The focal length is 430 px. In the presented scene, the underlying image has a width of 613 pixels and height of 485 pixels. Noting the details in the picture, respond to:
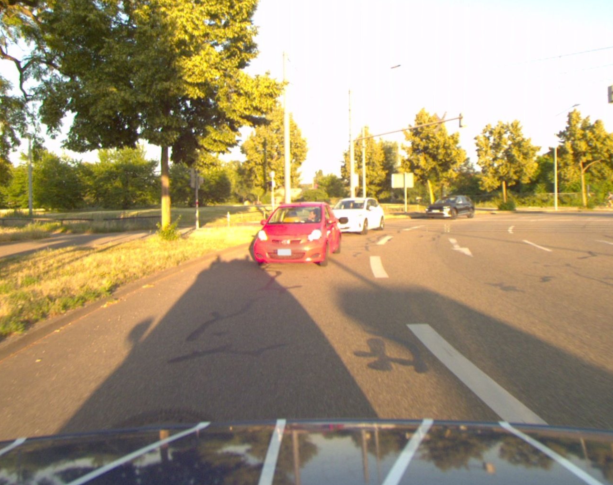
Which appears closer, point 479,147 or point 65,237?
point 65,237

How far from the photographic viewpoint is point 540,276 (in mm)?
9045

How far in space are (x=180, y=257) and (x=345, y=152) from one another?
1441 inches

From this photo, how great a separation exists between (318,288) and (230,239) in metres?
8.90

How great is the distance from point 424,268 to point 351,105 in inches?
773

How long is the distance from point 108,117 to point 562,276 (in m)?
11.3

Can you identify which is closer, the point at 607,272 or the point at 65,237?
the point at 607,272

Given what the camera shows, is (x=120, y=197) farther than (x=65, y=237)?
Yes

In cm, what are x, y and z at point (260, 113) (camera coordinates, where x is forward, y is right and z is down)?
(1404, -157, -432)

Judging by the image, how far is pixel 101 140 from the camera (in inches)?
487

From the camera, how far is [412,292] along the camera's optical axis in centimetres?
783

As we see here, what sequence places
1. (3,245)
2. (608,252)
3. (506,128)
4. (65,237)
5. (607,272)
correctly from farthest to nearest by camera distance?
(506,128), (65,237), (3,245), (608,252), (607,272)

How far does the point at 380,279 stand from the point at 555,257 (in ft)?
17.3

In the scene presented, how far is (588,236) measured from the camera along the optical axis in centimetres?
1604

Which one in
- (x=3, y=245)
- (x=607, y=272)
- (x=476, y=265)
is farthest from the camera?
(x=3, y=245)

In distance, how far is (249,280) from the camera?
8898 mm

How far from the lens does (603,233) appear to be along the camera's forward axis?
1723cm

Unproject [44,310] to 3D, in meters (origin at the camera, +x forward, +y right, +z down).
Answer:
(6.31, -3.90, 0.99)

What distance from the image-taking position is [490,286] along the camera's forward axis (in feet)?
27.0

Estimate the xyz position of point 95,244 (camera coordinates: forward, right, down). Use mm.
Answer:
(15595, -7833, 76)

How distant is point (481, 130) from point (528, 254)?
123 feet

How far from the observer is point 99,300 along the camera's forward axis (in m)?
6.50

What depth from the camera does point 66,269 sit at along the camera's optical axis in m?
10.1
